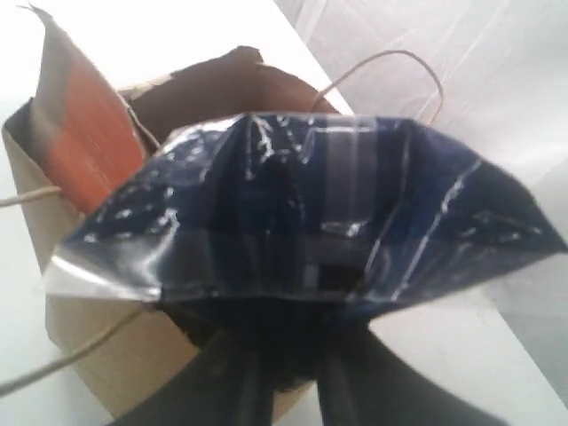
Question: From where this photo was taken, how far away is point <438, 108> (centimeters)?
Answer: 71.9 centimeters

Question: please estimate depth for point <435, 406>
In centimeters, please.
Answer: 6.1 centimeters

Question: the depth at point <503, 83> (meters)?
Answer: 0.643 meters

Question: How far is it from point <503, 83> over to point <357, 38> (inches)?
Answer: 11.8 inches

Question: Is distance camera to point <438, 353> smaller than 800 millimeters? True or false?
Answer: true

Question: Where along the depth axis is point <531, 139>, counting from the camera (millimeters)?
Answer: 626 millimeters

